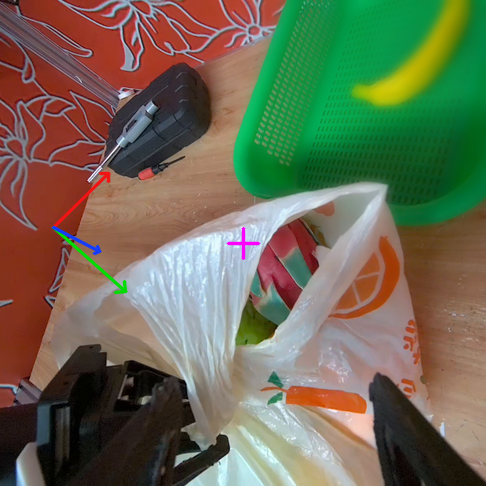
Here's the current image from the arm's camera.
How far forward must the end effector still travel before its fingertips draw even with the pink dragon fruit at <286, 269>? 5.1 inches forward.
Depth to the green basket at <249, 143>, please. Close to 13.0 inches.
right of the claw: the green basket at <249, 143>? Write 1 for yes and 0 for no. 0
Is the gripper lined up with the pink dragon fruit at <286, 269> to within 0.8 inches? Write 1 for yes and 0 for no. 0
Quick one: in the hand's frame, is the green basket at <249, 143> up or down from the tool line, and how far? Should be 1.3 inches up.
